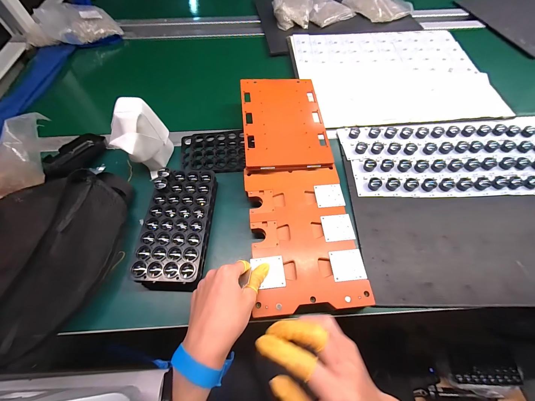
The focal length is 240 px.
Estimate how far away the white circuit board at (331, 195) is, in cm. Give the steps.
Endpoints: (315, 195), (343, 195)
Real size ~ 4.9 cm
Size in pixels = 343 - 315 = 28 px
Depth = focal length * real size / size in pixels = 240 * 4.9 / 28 = 42.0 cm
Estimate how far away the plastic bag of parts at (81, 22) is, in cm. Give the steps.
Endpoints: (26, 35), (123, 33)
Real size ~ 29.2 cm
Size in pixels = sqrt((123 - 26)**2 + (35 - 33)**2) = 97 px
Depth = focal length * real size / size in pixels = 240 * 29.2 / 97 = 72.2 cm
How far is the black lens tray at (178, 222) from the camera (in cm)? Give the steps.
Endpoints: (185, 170), (163, 290)
Real size ~ 20.3 cm
Size in pixels = sqrt((185 - 163)**2 + (290 - 170)**2) = 122 px
Depth = focal length * real size / size in pixels = 240 * 20.3 / 122 = 39.9 cm
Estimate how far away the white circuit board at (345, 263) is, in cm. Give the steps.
Endpoints: (331, 267), (363, 263)
Real size ~ 4.7 cm
Size in pixels = sqrt((363 - 331)**2 + (267 - 263)**2) = 32 px
Depth = focal length * real size / size in pixels = 240 * 4.7 / 32 = 35.2 cm
